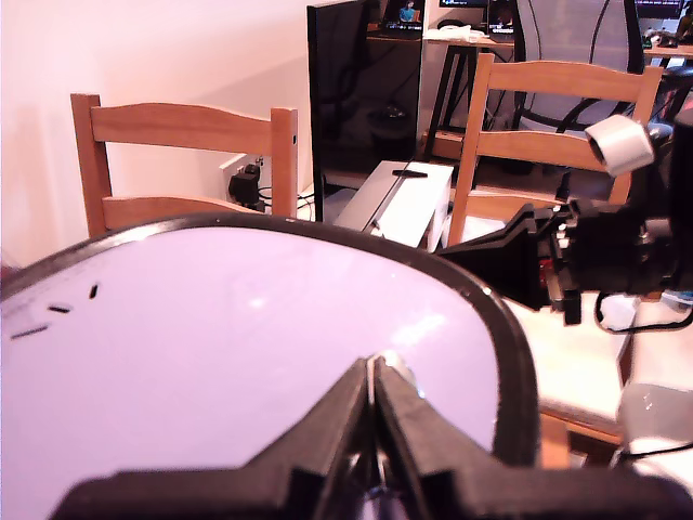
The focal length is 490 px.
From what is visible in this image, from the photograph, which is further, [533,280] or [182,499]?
[533,280]

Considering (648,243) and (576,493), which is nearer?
(576,493)

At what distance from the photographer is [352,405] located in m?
0.10

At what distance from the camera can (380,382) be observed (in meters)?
0.11

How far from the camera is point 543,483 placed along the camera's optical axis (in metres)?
0.05

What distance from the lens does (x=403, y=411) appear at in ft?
0.32

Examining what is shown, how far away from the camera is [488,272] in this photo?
0.40 metres

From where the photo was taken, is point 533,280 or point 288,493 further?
point 533,280

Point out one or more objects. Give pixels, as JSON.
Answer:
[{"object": "chairs", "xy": [184, 126]}, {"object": "lid", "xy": [238, 346]}]

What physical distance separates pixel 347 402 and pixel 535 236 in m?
0.32

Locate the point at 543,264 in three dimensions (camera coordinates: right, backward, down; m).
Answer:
(0.150, -0.383, 0.005)

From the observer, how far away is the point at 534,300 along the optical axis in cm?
39.1

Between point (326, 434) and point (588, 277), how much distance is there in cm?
33.7

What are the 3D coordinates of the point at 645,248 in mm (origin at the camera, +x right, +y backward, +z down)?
(213, -355, -7)

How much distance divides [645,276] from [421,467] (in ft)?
1.14

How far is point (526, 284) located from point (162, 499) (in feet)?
1.23

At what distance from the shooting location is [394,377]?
116mm

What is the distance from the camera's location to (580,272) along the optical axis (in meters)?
0.37
